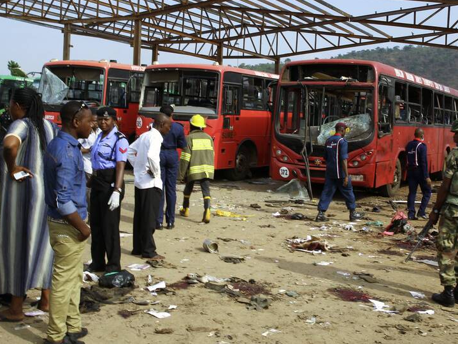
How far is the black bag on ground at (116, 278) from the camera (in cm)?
553.9
